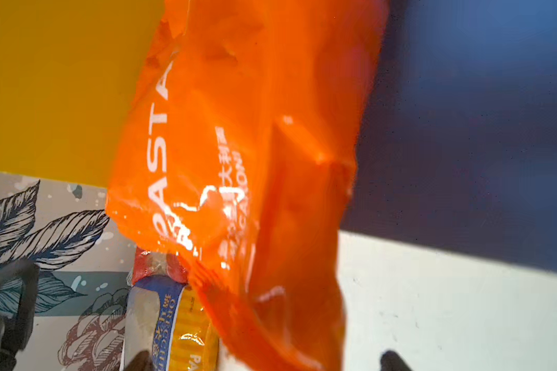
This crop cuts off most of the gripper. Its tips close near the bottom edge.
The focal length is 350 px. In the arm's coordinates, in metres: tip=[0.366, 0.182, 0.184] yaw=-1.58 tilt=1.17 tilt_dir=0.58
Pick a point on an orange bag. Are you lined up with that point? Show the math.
Orange bag: pixel (236, 167)
Spot straight below the gripper: (517, 345)
Gap right in the image ≈ -0.007 m
Gap up in the image ≈ 0.056 m
Image right, in the arm's axes = (cos(yaw), sin(yaw)) = (cos(-1.58), sin(-1.58)) = (-0.009, -1.000)
Image up, in the arm's axes = (-sin(yaw), cos(yaw)) = (1.000, -0.009)
Move = gap right · image right + gap up · image up = -0.007 · (-0.009, -1.000) + 0.056 · (1.000, -0.009) = (0.056, 0.006) m
Goal = tip + move = (0.366, 0.182) + (0.056, 0.006) = (0.422, 0.188) m
Length of the move = √(0.056² + 0.006²) = 0.056 m
Lined up (within 0.02 m)? 0.056 ≥ 0.02, so no
